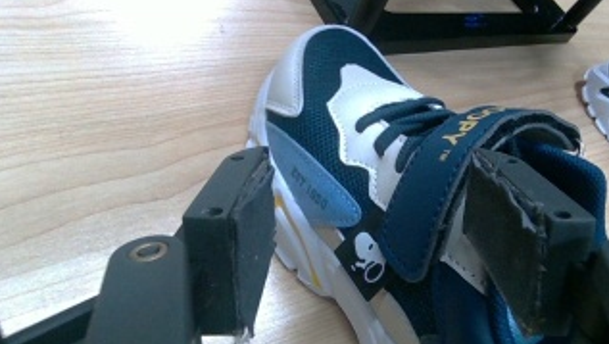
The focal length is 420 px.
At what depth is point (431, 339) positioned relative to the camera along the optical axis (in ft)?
0.44

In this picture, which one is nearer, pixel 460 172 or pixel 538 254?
pixel 538 254

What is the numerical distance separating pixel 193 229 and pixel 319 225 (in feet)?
0.31

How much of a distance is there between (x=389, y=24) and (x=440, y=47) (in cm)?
4.8

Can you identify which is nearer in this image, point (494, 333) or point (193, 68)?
point (494, 333)

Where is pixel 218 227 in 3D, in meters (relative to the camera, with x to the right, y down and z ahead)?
(-0.015, 0.010, 0.076)

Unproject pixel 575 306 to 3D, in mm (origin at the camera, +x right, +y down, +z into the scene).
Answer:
(50, 25, 72)

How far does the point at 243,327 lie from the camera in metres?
0.08

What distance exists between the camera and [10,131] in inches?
7.09

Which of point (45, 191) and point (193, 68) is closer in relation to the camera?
point (45, 191)

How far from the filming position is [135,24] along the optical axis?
9.15 inches

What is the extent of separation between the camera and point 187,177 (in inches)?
7.49

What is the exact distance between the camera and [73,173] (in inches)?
6.99

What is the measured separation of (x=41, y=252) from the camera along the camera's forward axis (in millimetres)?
158

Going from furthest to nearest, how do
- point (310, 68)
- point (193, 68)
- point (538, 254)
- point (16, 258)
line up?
point (193, 68), point (310, 68), point (16, 258), point (538, 254)

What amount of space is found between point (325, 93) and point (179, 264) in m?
0.13

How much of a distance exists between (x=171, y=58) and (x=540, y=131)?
180 mm

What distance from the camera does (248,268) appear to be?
83 mm

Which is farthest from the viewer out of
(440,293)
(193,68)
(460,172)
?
(193,68)

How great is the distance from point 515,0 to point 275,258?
1.200 feet

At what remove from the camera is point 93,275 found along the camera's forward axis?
158 millimetres

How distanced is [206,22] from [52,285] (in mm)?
162

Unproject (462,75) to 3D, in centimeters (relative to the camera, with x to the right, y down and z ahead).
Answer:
(11.6, -7.0, 29.8)
